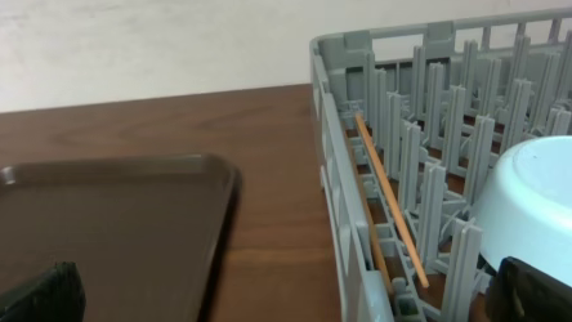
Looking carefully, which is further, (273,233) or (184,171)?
(184,171)

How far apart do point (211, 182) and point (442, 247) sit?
0.754ft

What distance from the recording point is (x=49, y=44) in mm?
591

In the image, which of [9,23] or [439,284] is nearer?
[439,284]

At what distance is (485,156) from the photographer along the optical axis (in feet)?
1.055

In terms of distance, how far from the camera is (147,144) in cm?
51.4

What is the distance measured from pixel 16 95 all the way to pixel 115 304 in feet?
1.596

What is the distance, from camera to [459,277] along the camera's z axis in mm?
232

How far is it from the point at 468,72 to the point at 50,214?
45.9cm

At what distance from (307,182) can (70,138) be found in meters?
0.339

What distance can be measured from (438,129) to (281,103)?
0.732 ft

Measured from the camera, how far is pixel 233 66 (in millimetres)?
602

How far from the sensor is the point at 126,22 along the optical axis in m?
0.571

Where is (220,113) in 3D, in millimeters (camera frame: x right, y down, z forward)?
(-88, -64, 564)

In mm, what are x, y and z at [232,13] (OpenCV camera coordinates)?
(-73, -201, 561)

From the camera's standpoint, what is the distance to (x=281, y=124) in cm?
52.2

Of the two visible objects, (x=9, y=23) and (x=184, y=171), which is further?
(x=9, y=23)

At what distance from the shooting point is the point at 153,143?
1.680ft

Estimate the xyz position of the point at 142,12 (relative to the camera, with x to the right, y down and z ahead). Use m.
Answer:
(-0.198, -0.205, 0.563)

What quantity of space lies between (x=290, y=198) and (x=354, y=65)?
186 millimetres

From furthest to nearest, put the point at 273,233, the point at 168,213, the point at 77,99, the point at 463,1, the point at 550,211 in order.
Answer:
the point at 77,99, the point at 463,1, the point at 168,213, the point at 273,233, the point at 550,211

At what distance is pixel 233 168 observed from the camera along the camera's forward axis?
0.430 meters

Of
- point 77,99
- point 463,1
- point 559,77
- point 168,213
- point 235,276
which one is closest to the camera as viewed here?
point 235,276
